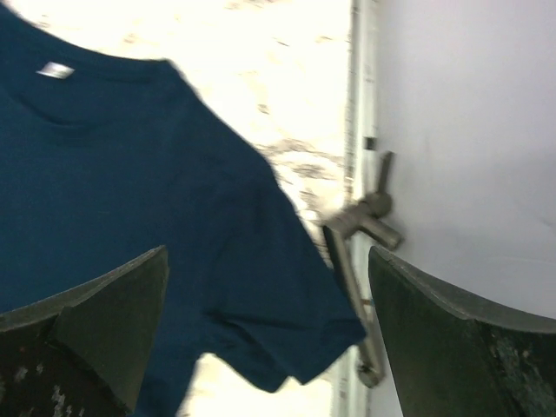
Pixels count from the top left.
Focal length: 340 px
depth reading for the point at (74, 179) = 13.0 inches.
point-to-point distance the point at (74, 179)–the metal clamp seen at (365, 221) = 11.3 inches.
the point at (520, 393)/the point at (90, 156) farther from lens = The point at (90, 156).
the metal clamp seen at (365, 221) z-depth = 13.0 inches.
